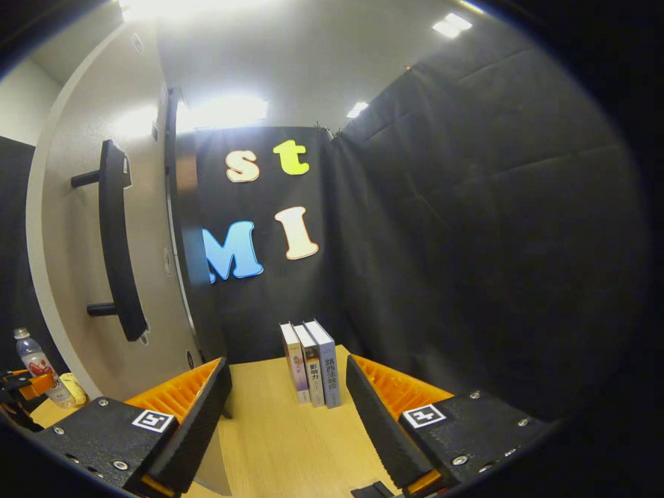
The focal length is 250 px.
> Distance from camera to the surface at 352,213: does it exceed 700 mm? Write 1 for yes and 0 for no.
1
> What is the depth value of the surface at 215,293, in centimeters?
104.7
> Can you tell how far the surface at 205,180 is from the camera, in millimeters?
1118
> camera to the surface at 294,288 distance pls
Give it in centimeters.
118.0
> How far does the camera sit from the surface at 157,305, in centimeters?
26.2
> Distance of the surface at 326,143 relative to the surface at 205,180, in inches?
33.4
